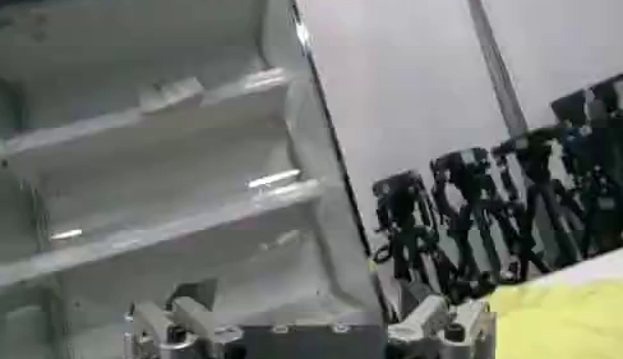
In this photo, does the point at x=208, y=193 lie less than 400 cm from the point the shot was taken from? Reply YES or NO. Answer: YES.
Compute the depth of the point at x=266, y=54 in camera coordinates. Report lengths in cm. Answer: Approximately 155.7 cm.
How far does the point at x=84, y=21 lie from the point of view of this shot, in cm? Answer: Close to 121.8 cm.
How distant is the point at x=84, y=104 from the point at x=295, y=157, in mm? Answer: I'd say 792 mm.
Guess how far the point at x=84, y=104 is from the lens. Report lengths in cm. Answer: I'd say 147.1 cm.
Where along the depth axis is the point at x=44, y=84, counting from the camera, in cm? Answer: The point at x=44, y=84 sits about 144.6 cm away.
